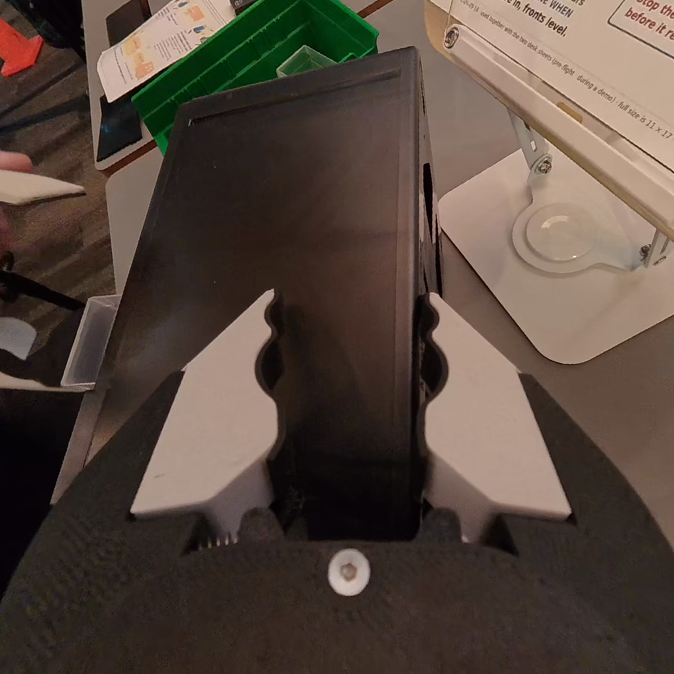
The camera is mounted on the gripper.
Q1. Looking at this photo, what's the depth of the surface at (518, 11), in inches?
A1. It's 8.0 inches away.

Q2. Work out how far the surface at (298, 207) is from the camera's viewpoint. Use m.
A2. Its depth is about 0.173 metres.

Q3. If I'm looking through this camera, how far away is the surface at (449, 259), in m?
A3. It's roughly 0.370 metres from the lens.

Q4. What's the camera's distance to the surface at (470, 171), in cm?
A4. Close to 39.5 centimetres.

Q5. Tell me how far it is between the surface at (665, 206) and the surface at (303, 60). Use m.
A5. Close to 0.536 metres.

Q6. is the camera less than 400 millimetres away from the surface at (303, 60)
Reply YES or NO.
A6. NO

